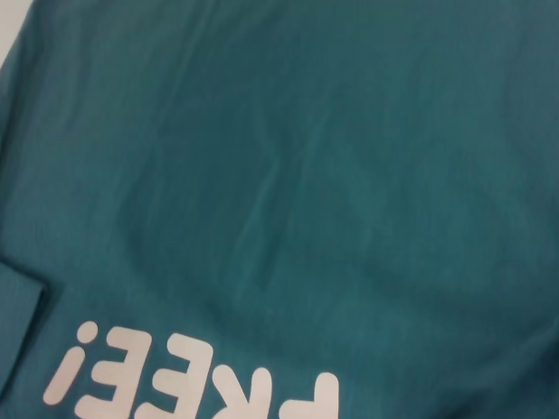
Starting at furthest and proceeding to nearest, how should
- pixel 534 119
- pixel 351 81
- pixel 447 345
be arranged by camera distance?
pixel 351 81
pixel 534 119
pixel 447 345

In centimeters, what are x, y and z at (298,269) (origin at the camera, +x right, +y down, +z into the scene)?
(1.1, 3.5, 32.0)

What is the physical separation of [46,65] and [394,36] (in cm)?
28.7

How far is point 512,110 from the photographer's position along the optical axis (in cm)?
32.9

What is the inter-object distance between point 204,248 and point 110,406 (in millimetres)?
105

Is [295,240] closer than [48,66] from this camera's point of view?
Yes

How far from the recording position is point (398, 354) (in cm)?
28.2

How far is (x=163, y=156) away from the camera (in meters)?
0.39

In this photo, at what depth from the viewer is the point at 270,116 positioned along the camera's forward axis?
0.38m

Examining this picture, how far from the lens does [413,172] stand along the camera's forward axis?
0.33 metres

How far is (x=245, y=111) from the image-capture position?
387 mm

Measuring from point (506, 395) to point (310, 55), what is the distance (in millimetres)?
255

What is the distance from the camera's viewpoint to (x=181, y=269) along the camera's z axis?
0.34m

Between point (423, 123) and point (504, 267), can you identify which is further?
point (423, 123)

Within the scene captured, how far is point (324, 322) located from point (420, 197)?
0.303 feet

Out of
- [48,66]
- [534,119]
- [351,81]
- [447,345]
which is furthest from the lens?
[48,66]

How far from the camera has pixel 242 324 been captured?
1.035 ft

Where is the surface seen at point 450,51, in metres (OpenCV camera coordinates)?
(0.113, -0.104, 0.362)

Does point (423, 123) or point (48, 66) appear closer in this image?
point (423, 123)

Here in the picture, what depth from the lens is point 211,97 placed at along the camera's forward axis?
1.320 ft

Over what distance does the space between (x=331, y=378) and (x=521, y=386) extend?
9.1 centimetres

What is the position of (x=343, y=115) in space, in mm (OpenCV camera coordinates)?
(42, -63, 363)
